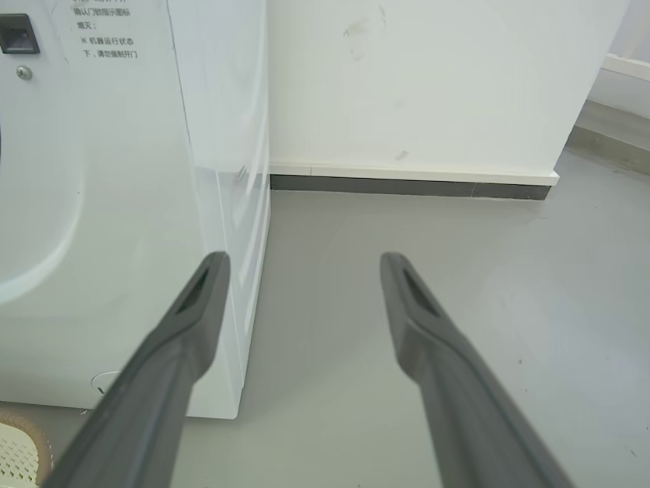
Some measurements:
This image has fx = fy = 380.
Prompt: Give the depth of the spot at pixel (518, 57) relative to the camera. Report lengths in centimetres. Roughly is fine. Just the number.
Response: 78

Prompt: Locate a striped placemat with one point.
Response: not in this picture

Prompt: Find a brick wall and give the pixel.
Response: not visible

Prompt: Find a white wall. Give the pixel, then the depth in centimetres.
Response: (425, 66), 78 cm

